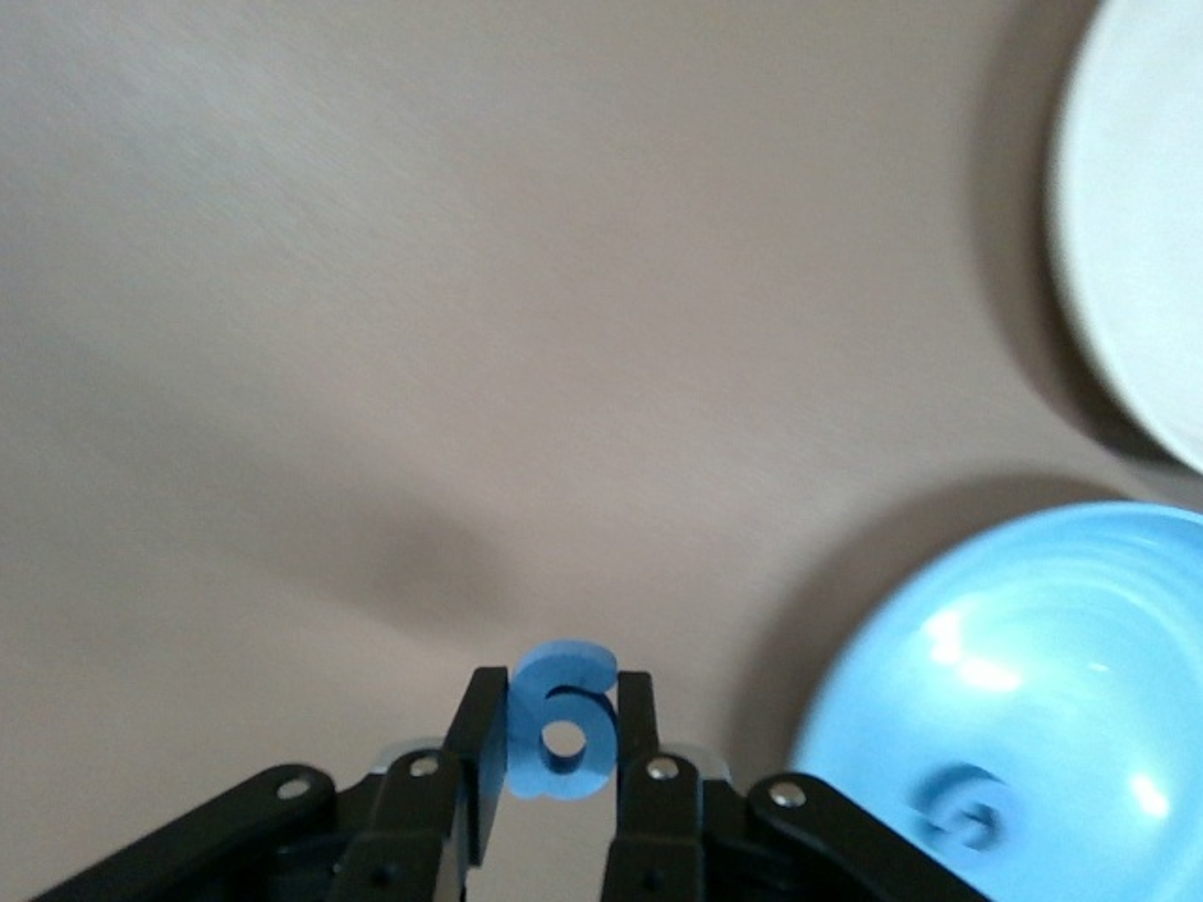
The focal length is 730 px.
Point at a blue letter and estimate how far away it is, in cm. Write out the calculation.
Position in the image: (561, 718)
Edges: (560, 799), (564, 641)
Apparent size = sqrt((564 - 560)^2 + (799 - 641)^2) = 158 px
Actual size ≈ 3.3 cm
Depth = focal length * actual size / apparent size = 730 * 3.3 / 158 = 15.2 cm
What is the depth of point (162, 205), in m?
0.193
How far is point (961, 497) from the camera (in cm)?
23.5
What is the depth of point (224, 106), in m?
0.193
